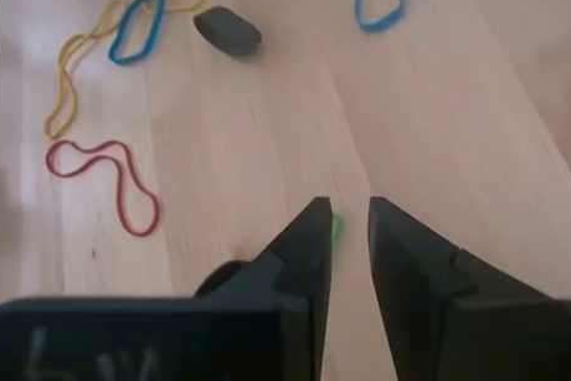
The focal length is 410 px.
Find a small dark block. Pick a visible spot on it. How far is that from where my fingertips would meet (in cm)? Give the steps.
Where the fingertips would meet: pixel (348, 224), depth ≈ 10.9 cm
Small dark block: pixel (226, 29), depth ≈ 27.4 cm
Forward = object depth - fingertip depth = 27.4 - 10.9 = 16.5 cm
Right of the fingertips ≈ -6.7 cm
Down from the fingertips ≈ -10.5 cm
Straight-line distance = √(forward² + right² + down²) = √(16.5² + (-6.7)² + (-10.5)²) = 20.7 cm
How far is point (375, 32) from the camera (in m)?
0.25
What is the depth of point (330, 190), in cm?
23.3
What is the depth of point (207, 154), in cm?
27.3
